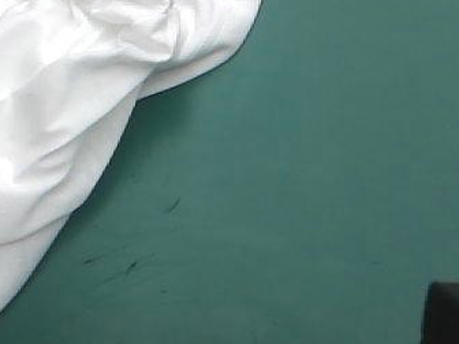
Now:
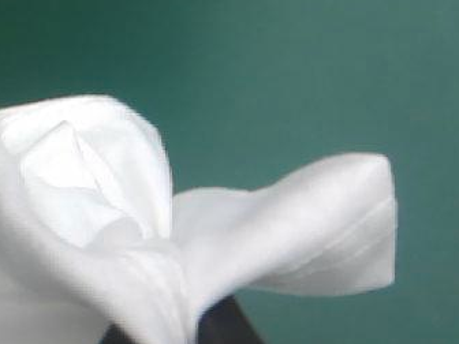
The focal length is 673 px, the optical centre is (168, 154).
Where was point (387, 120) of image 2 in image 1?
out of view
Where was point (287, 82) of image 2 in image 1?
out of view
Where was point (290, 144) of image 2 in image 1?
out of view
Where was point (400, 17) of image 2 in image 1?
out of view
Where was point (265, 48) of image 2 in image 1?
out of view
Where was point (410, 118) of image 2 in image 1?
out of view
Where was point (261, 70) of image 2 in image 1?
out of view
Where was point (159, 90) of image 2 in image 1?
out of view
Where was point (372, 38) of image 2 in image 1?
out of view
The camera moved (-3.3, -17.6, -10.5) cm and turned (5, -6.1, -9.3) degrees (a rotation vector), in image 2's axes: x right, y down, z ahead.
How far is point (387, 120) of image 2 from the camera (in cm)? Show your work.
Match in image 1: out of view, so can't triangulate
Depth ≈ 52.1 cm
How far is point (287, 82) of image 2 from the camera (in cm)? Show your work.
Match in image 1: out of view, so can't triangulate
Depth ≈ 54.8 cm
